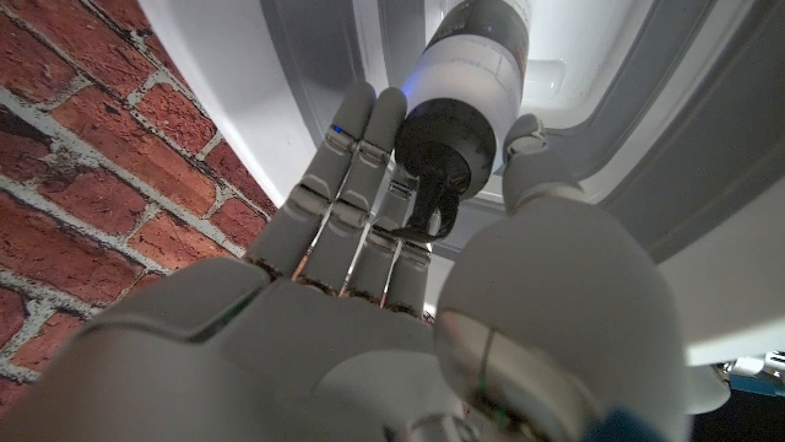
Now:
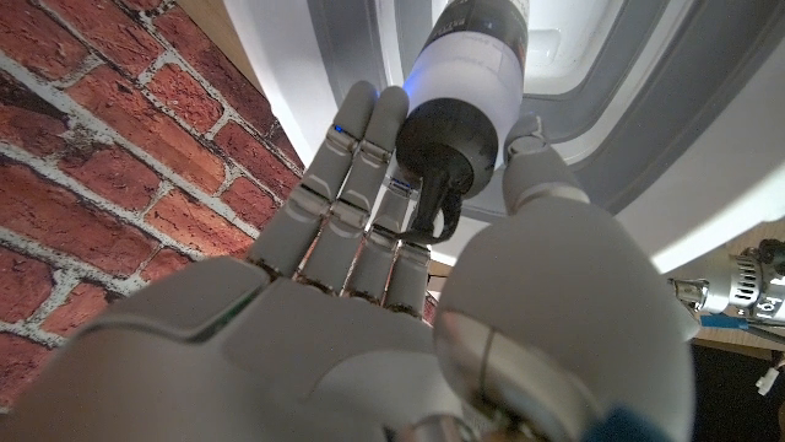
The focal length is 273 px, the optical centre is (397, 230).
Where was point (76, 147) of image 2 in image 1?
[59, 171]
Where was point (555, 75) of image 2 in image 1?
[560, 107]
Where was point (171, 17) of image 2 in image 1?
hidden
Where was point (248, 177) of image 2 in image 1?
[240, 198]
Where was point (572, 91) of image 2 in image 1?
[580, 125]
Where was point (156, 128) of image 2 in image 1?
[144, 149]
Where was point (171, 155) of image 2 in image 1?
[159, 176]
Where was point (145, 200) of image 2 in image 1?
[129, 224]
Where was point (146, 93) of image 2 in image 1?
[135, 114]
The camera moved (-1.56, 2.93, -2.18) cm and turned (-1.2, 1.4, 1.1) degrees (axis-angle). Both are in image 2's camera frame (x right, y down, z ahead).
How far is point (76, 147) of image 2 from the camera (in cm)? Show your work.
Match in image 1: (59, 171)
Lens distortion: small
Without the rotation = (59, 171) rotated by (1.2, -1.4, -1.1) degrees = (39, 170)
Disparity in x = 39 − 76 = -37 px
Pixels from centre = 39 − 397 = -358 px
Depth = (focal length × move right − pixels from centre × move ahead) / disparity = (273 × (-1.56) − (-358) × (-2.18)) / (-37) = (-425.88 − 780.44) / (-37) = -1206.32 / (-37) = 32.6 cm
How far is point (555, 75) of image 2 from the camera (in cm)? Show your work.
Match in image 1: (560, 107)
Lens distortion: small, but non-square pixels can throw off triangulation
Depth ≈ 25.4 cm
